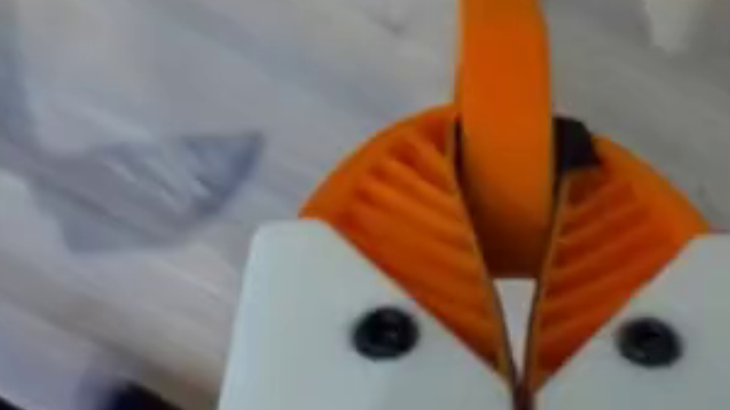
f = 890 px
Question: Along the camera's optical axis, how much farther is point column 299, row 86 than point column 372, row 201? (Unit: centimeters)
Answer: 18.8 centimetres

Question: From the camera's viewpoint, is point column 389, row 176 closer in than point column 269, row 203? (yes/no)
Answer: yes

Question: Judge whether point column 460, row 406 lies more than 7 centimetres away from the camera. (yes/no)
Answer: yes

